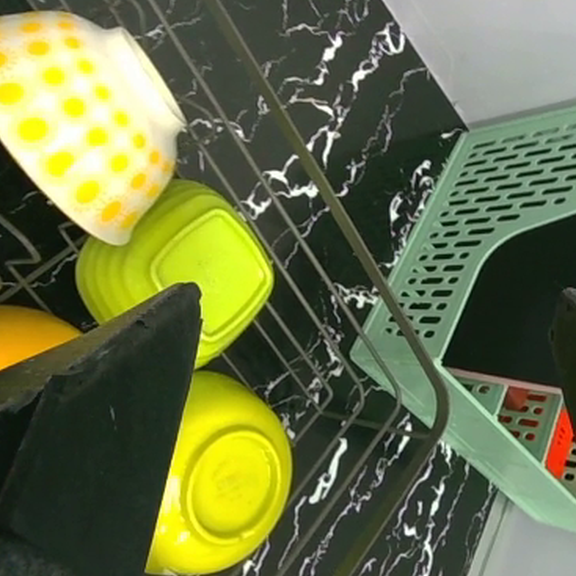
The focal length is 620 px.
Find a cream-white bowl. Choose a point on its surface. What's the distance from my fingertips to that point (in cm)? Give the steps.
Where the fingertips would meet: pixel (370, 302), depth ≈ 14.9 cm
Cream-white bowl: pixel (69, 93), depth ≈ 24.3 cm
Forward = object depth - fingertip depth = 24.3 - 14.9 = 9.4 cm
Right of the fingertips ≈ -12.1 cm
Down from the fingertips ≈ -7.0 cm
Total distance = √(forward² + right² + down²) = √(9.4² + (-12.1)² + (-7.0)²) = 16.8 cm
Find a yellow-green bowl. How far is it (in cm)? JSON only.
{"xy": [192, 239], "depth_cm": 32.6}
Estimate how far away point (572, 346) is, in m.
0.134
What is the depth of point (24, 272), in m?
0.330
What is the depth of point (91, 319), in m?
0.351
